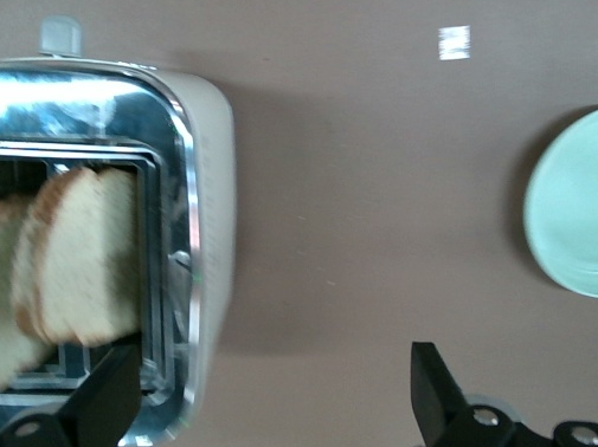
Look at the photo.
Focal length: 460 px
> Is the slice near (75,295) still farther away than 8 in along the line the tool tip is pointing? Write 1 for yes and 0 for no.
0
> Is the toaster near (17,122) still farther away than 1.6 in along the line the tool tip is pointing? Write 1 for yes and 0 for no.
1
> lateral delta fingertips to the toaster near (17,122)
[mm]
Left: 150 mm
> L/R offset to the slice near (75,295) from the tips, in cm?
Left: 11.6 cm
